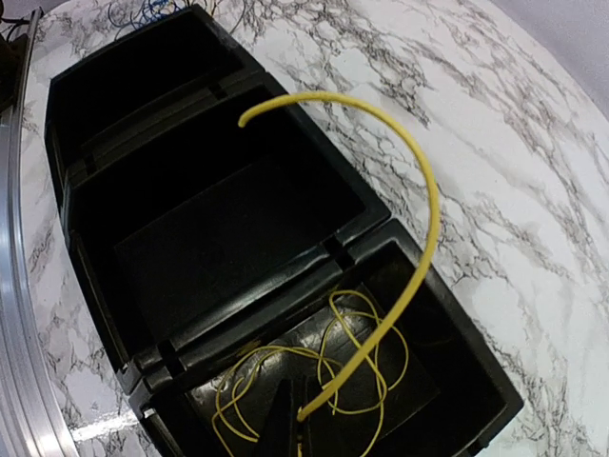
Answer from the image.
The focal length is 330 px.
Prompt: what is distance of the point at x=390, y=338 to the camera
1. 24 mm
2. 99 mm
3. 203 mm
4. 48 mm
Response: 3

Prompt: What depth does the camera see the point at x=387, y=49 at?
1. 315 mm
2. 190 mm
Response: 1

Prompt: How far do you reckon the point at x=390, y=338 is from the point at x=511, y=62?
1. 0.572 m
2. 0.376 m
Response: 2

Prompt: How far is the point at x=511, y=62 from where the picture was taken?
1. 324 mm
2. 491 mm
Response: 1

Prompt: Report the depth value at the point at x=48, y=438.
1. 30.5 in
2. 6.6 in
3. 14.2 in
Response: 2

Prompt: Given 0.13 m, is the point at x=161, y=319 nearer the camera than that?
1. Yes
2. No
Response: 2

